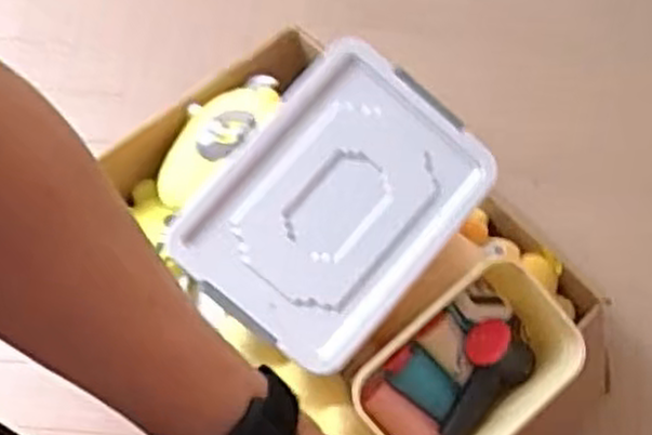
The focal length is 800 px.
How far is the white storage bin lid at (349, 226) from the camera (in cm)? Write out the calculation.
Endpoints: (428, 92), (235, 317)
Real size ≈ 32.8 cm
Apparent size = √((428 − 235)² + (317 − 92)²) = 296 px
Distance from the camera = focal length × real size / apparent size = 800 × 32.8 / 296 = 88.6 cm
